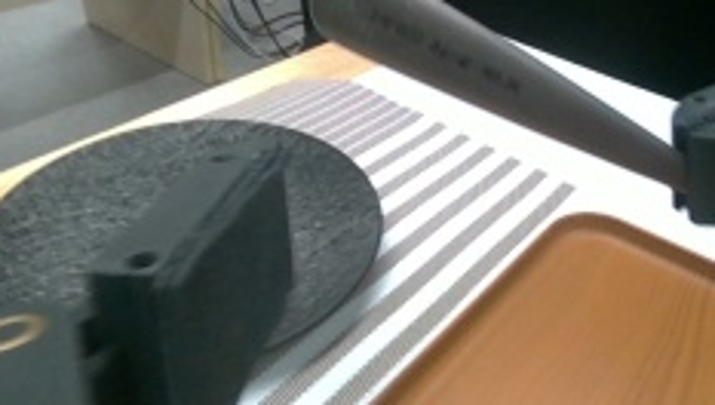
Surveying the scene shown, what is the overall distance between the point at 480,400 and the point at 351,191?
151mm

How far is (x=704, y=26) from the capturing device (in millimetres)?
1120

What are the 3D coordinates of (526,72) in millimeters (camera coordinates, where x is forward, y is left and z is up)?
(111, -29, 23)

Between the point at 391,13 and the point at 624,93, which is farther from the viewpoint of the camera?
the point at 624,93

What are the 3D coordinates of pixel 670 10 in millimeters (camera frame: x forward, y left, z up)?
(1157, -590, 361)

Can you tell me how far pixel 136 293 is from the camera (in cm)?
7.0

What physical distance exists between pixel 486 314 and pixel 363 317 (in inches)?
2.53

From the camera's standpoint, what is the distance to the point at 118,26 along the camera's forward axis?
198.2 cm

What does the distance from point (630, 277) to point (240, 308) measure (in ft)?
1.11

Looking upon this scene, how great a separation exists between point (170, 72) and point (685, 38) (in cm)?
130.3

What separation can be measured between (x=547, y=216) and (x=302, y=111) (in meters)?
0.21

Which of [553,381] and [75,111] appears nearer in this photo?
[553,381]

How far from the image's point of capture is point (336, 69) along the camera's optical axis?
0.61 metres

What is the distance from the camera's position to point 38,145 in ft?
5.10

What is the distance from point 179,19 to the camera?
1750 mm

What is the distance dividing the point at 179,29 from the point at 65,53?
360mm

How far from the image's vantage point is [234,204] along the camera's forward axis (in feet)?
0.28

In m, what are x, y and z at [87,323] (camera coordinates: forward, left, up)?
(0.073, 0.026, -0.012)

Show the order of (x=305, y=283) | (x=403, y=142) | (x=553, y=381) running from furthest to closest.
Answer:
(x=403, y=142) > (x=305, y=283) > (x=553, y=381)

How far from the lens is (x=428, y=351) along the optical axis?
0.32 m

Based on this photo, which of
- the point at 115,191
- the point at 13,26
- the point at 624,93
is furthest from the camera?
the point at 13,26

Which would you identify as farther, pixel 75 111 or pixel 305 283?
pixel 75 111

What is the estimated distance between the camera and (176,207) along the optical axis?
0.09m
